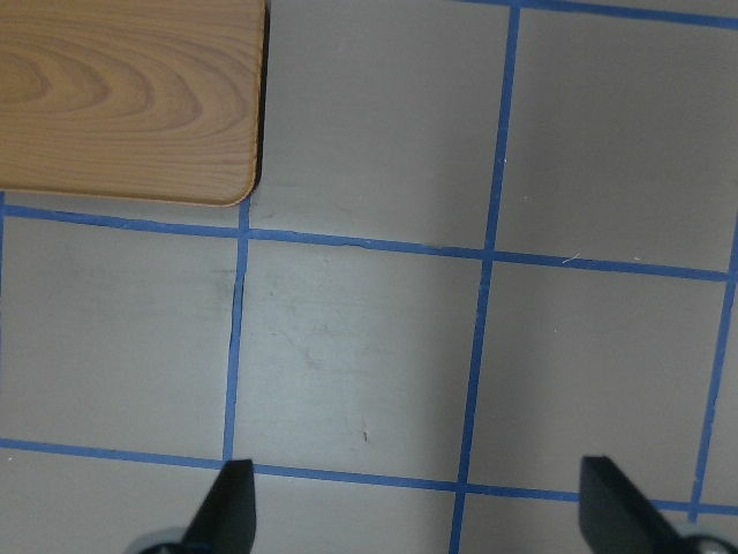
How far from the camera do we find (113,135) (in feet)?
1.678

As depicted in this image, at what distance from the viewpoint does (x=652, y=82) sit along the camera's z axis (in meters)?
0.506

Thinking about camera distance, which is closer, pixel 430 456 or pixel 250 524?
pixel 250 524

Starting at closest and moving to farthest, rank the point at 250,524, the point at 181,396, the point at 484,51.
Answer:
the point at 250,524 → the point at 484,51 → the point at 181,396

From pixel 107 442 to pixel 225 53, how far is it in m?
0.403

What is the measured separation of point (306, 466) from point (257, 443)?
5.4 centimetres

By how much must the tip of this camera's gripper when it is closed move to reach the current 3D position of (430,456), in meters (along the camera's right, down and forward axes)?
(0.045, 0.124, 0.380)

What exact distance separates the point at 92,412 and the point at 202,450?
11.7 centimetres

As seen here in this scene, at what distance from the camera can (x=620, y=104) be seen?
50.8 cm

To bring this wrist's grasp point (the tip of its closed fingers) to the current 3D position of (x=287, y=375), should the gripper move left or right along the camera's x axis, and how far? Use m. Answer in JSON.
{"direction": "left", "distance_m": 0.098}

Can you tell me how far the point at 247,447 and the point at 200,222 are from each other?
23.1 cm

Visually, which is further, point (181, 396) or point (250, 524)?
point (181, 396)

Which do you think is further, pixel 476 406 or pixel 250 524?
pixel 476 406

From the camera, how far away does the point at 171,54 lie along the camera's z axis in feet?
1.654

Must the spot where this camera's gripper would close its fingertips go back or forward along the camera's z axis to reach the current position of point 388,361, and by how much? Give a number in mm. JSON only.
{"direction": "forward", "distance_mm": 372}

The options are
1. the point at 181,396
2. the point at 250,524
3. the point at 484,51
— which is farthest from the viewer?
the point at 181,396

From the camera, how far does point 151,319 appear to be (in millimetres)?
530

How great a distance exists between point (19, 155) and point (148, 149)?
12.7cm

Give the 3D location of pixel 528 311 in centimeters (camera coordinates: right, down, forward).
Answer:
(15.2, 3.4, 52.6)

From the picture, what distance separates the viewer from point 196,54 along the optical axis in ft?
1.653

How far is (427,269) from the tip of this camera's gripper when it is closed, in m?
0.371

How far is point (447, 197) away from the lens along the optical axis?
517 mm

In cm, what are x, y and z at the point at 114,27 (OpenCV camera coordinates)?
(-24.5, -23.5, 50.2)

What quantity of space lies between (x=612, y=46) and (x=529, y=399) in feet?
1.146

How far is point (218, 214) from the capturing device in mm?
520

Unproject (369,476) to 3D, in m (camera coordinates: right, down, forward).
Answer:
(-0.005, 0.204, 0.543)

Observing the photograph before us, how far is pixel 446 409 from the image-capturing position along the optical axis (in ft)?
1.759
